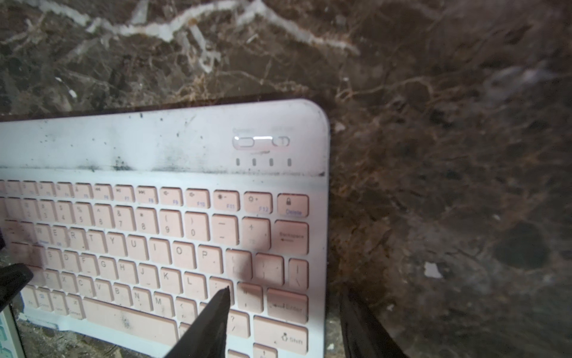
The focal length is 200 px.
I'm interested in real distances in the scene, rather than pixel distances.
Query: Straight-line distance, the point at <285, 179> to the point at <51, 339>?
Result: 26.2 cm.
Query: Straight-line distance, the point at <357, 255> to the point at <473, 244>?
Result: 4.3 cm.
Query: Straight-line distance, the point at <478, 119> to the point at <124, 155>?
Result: 16.1 cm.
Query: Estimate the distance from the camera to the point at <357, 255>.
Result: 9.0 cm.
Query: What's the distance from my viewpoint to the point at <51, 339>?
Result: 17.9 cm.
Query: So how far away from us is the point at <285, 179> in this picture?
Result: 8.8 cm.
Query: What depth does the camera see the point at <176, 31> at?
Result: 9.4 cm.
